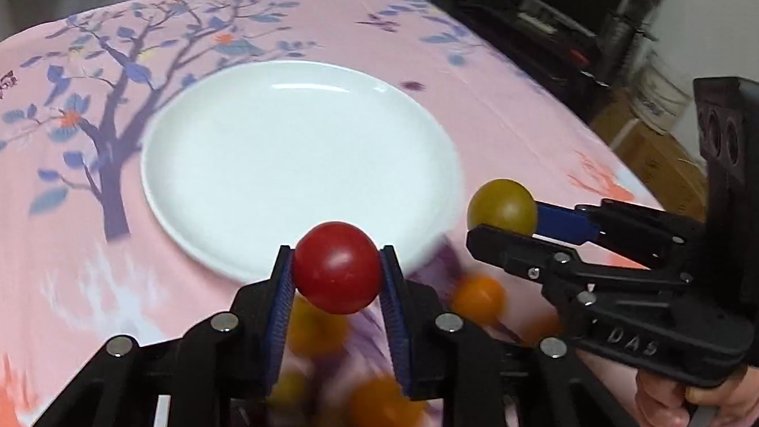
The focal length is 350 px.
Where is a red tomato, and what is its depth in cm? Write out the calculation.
Position in the image: (338, 272)
Endpoints: (305, 235), (371, 302)
Size in pixels = √((371 − 305)² + (302 − 235)²) = 94 px
Actual size ≈ 3.3 cm
Depth = focal length × actual size ÷ size in pixels = 350 × 3.3 ÷ 94 = 12.3 cm
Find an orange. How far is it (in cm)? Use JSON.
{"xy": [379, 413], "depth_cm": 14.4}
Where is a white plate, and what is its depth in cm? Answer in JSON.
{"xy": [262, 152], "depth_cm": 29.9}
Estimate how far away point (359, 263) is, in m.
0.12
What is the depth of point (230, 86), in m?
0.33
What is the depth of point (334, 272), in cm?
11.4
